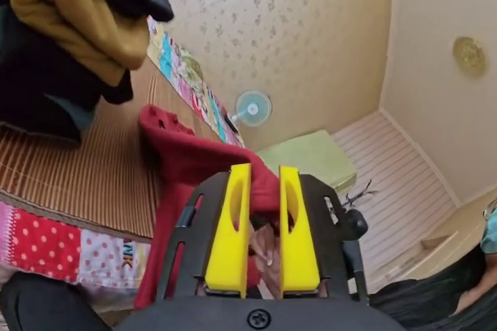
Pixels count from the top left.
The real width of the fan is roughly 0.33 metres.
